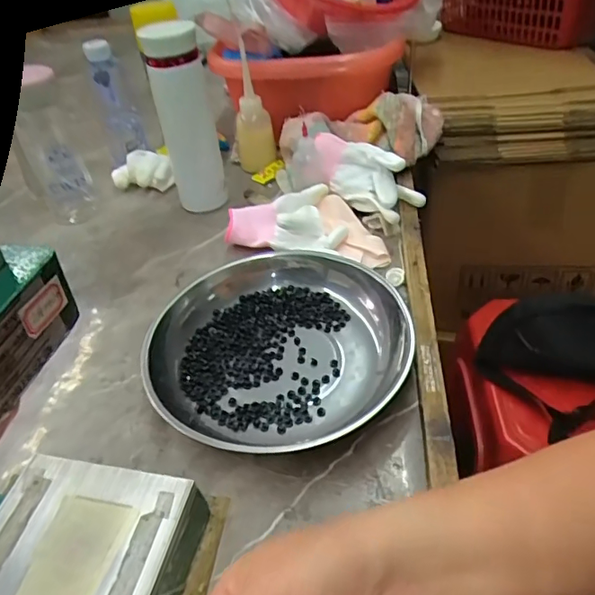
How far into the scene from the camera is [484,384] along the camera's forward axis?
2.104 feet

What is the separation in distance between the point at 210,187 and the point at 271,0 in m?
0.274

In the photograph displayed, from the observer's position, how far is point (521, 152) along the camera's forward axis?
65.6cm

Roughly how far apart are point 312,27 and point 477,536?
655mm

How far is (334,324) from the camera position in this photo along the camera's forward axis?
49.8 centimetres

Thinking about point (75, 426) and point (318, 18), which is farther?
point (318, 18)

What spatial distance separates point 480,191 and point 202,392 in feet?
1.605

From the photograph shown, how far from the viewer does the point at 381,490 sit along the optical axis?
0.373 metres

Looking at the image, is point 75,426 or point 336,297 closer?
point 75,426

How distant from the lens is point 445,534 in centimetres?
24.3

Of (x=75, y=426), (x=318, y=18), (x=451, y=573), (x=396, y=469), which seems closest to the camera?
(x=451, y=573)

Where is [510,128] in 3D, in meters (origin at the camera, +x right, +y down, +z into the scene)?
(0.268, -0.214, 0.655)

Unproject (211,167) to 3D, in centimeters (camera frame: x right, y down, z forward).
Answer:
(-10.8, -16.4, 65.5)

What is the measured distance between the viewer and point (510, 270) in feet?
2.625

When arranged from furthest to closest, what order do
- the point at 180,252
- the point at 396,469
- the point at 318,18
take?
the point at 318,18 > the point at 180,252 > the point at 396,469

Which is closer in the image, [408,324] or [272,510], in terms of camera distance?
[272,510]

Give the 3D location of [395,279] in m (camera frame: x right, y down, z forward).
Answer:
(0.101, -0.018, 0.531)

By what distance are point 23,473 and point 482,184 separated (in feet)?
2.049

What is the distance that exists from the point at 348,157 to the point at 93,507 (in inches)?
17.97

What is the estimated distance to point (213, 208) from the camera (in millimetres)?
688

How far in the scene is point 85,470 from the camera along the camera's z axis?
0.350 meters

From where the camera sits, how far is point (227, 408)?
1.430 feet

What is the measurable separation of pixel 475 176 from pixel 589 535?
20.65 inches
